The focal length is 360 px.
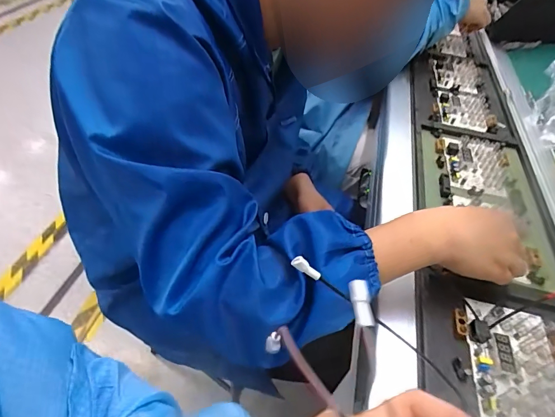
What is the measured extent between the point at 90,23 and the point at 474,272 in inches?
18.15

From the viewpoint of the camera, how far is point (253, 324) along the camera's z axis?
336mm

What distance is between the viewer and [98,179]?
385 millimetres

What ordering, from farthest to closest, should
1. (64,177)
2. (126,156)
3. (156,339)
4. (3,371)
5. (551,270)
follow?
1. (156,339)
2. (64,177)
3. (551,270)
4. (126,156)
5. (3,371)

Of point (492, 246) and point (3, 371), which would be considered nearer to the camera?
point (3, 371)

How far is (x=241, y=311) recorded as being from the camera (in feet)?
1.10

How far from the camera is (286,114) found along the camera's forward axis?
664mm

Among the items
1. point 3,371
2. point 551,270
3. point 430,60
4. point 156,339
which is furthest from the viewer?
point 430,60

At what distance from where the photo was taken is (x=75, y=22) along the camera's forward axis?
0.36 meters

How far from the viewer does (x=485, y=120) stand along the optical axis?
70.3 cm

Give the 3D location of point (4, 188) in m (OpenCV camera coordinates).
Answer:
(-1.254, -0.094, 1.637)

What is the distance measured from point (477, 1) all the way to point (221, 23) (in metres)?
0.75

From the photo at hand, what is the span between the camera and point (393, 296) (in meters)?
0.46

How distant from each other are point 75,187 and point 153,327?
26.1 centimetres

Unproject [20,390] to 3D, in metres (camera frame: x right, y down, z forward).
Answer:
(-0.156, 0.111, 0.217)

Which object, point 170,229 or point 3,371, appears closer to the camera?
point 3,371

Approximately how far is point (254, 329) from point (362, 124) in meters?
0.70

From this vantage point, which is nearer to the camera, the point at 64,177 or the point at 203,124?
the point at 203,124

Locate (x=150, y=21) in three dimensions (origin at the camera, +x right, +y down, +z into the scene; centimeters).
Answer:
(-11.5, -16.8, 32.1)

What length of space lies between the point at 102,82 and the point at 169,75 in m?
0.07

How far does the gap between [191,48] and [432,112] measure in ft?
1.75

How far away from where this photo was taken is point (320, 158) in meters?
0.92

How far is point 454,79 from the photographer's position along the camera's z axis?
2.678 ft
